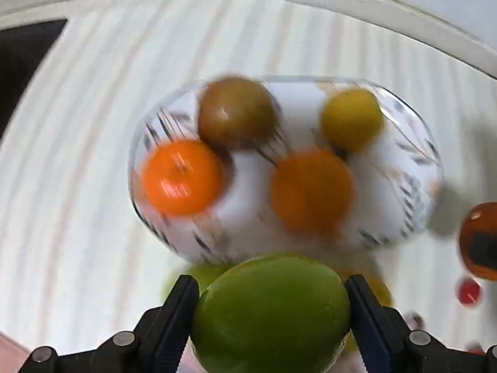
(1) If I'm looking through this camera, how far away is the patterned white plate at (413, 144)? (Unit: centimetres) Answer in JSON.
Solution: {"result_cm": 26.6}
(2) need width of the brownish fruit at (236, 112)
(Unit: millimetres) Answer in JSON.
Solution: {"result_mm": 60}
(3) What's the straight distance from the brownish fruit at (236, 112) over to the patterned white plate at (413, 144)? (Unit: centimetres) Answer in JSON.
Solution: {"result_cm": 17.7}
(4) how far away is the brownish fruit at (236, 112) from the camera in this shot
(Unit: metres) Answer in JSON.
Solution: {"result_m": 0.203}
